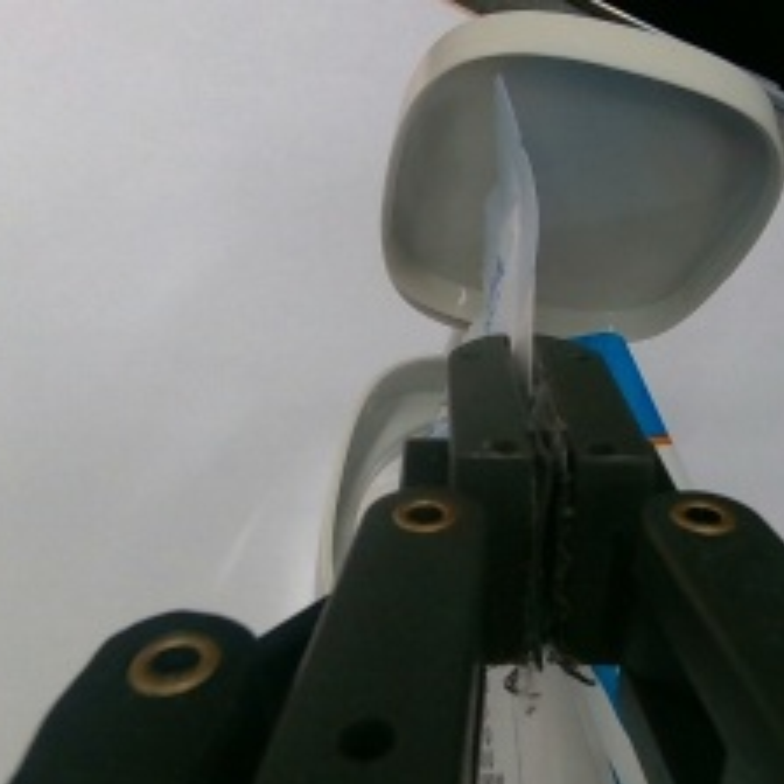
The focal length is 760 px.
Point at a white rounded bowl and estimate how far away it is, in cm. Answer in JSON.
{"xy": [638, 173], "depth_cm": 14.6}
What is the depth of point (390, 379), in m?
0.18
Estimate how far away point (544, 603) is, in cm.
9.2
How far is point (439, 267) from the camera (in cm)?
17.4
